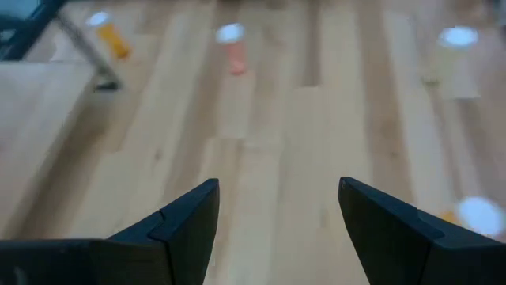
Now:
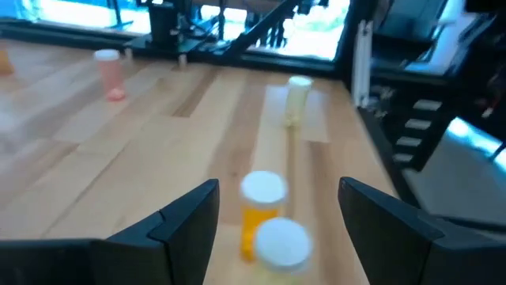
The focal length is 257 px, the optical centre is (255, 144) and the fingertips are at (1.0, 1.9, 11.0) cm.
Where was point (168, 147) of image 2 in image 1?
[319, 129]
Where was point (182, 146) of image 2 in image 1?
[332, 125]
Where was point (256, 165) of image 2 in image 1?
[410, 139]
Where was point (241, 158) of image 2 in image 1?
[394, 133]
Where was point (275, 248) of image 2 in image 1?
out of view
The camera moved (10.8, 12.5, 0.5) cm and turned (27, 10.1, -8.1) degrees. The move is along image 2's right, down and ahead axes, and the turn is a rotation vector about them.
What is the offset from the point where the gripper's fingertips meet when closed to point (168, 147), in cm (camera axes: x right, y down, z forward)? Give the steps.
Same point in image 1: (319, 129)
Lens distortion: small
Corrected for the turn = (319, 129) rotated by (-27, -10.1, 8.1) degrees = (268, 262)
Shift in y = 262 - 147 = 115 px
Pixels from centre = 262 - 144 = 118 px
Depth = (focal length * move down - pixels from centre * move ahead) / shift = (257 * 12.5 - 118 * 0.5) / 115 = (3212.5 - 59) / 115 = 3153.5 / 115 = 27.4 cm
Right of the camera = (x - centre x) * depth / focal length = (168 - 255) * 27.4 / 257 = -9.3 cm
Down from the camera = (y - centre y) * depth / focal length = (147 - 144) * 27.4 / 257 = 0.3 cm
Offset = (right, down, depth) - fingertips = (-9.3, 0.3, 27.4) - (1.0, 1.9, 11.0) = (-10.3, -1.6, 16.4) cm
Is that point where the fingertips would close? no
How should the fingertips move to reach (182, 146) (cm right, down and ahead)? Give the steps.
Same point in image 1: (332, 125)
Lens distortion: small
Corrected for the turn = (332, 125) rotated by (-27, -10.1, 8.1) degrees = (282, 259)
Shift in y = 259 - 146 = 113 px
Pixels from centre = 259 - 144 = 115 px
Depth = (focal length * move down - pixels from centre * move ahead) / shift = (257 * 12.5 - 115 * 0.5) / 113 = (3212.5 - 57.5) / 113 = 3155 / 113 = 27.9 cm
Right of the camera = (x - centre x) * depth / focal length = (182 - 255) * 27.9 / 257 = -7.9 cm
Down from the camera = (y - centre y) * depth / focal length = (146 - 144) * 27.9 / 257 = 0.2 cm
Offset = (right, down, depth) - fingertips = (-7.9, 0.2, 27.9) - (1.0, 1.9, 11.0) = (-8.9, -1.7, 16.9) cm
Is that point where the fingertips would close? no
